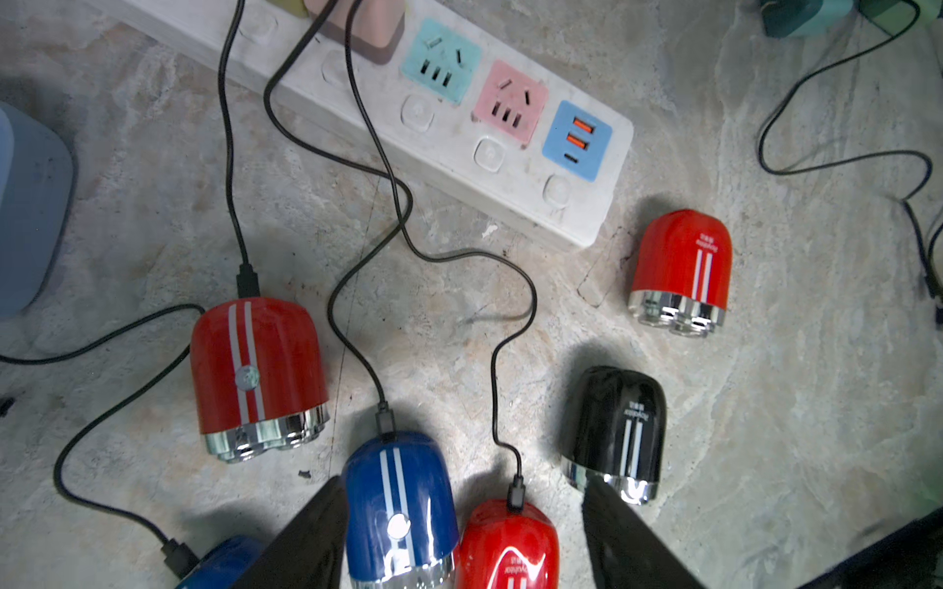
Prompt: How far does the hand need to go straight ahead to be even with the red shaver @ column 685, row 252?
Response: Around 122 millimeters to go.

Prompt: Measure how far the red shaver @ column 685, row 252 sits above or below the gripper's centerline in the wrist view.
Response: Moving 24 millimeters up aligns it.

Prompt: What lateral offset do the fingertips have to make up to be aligned with the red shaver @ column 685, row 252?
Response: Just about 130 millimeters to the right.

